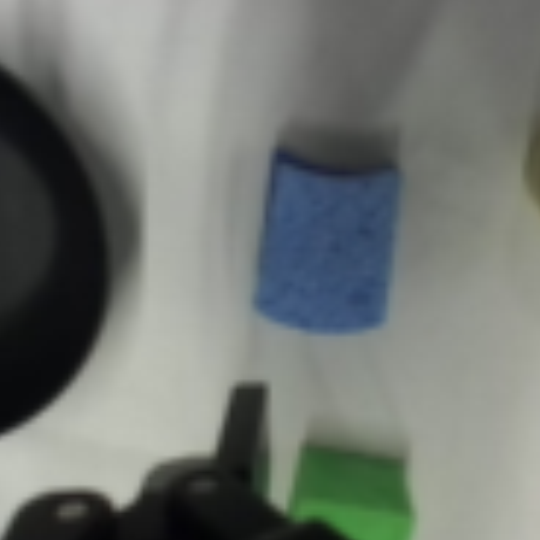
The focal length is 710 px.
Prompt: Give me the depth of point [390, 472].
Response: 36 cm

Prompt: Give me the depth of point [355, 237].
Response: 30 cm

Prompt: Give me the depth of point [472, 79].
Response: 32 cm

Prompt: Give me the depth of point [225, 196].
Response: 34 cm

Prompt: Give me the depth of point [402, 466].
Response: 36 cm

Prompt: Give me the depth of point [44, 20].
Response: 33 cm

